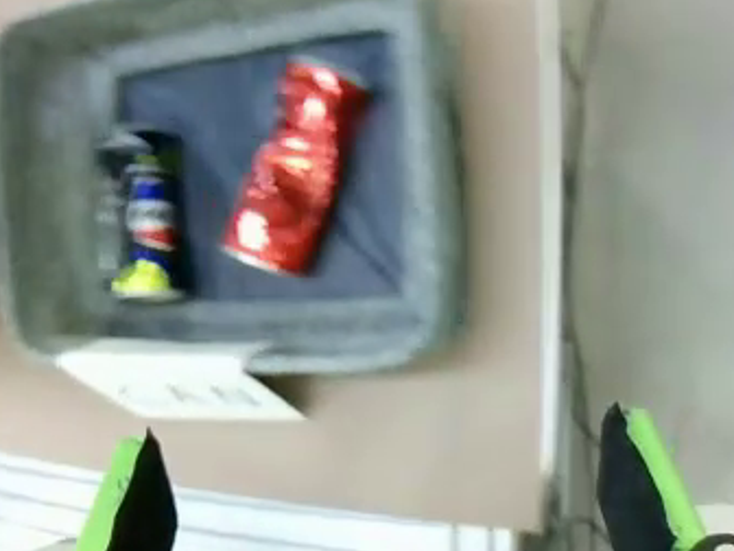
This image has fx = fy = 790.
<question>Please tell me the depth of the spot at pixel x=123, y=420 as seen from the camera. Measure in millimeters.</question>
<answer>553 millimeters.</answer>
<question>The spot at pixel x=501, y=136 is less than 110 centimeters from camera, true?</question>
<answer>Yes.</answer>
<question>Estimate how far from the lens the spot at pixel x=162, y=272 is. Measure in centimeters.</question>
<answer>49.8 centimeters.</answer>
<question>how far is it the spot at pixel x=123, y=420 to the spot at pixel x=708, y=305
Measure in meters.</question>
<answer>0.984 meters.</answer>
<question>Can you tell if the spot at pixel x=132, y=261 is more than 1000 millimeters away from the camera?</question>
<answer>No.</answer>
